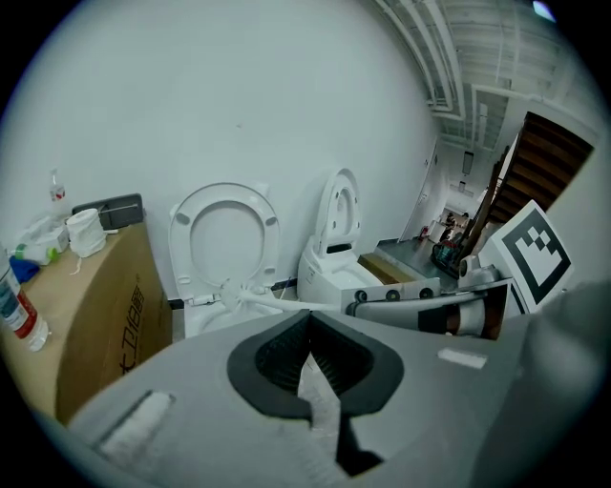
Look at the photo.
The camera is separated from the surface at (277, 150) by 64.1 cm.
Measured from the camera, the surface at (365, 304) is 11.8 cm away.
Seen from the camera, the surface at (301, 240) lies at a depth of 103.2 cm.
